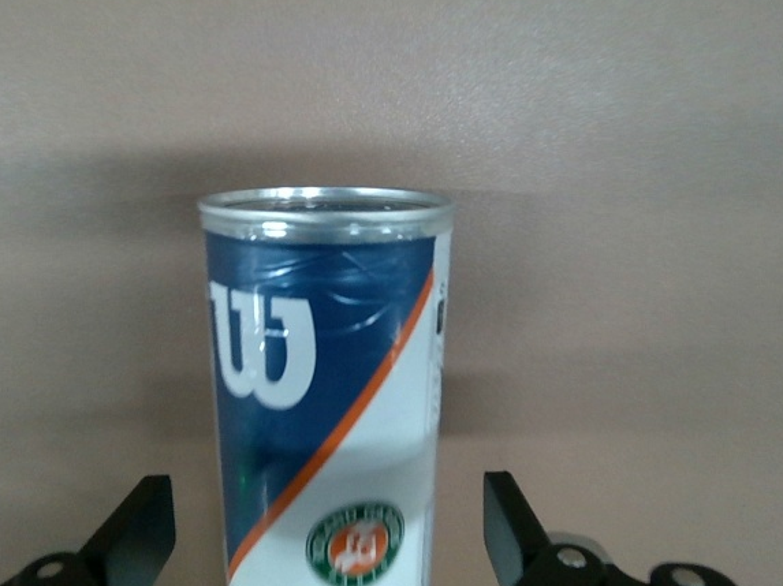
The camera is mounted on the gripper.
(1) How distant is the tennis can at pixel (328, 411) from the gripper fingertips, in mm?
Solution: 51 millimeters
